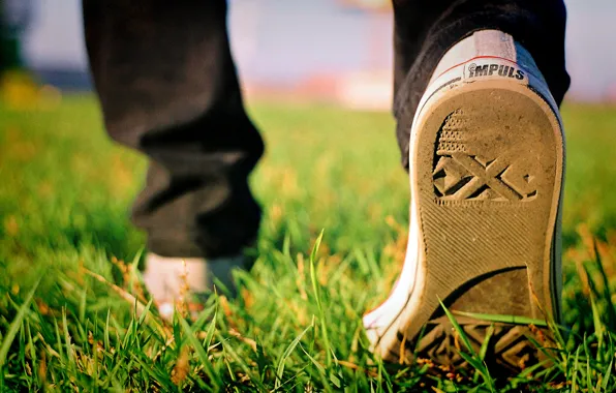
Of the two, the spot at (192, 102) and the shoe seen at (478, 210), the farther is the spot at (192, 102).
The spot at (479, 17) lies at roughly 0.41 m from the camera.
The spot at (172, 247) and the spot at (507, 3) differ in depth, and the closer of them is the spot at (507, 3).
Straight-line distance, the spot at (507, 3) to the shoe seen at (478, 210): 0.12 m.
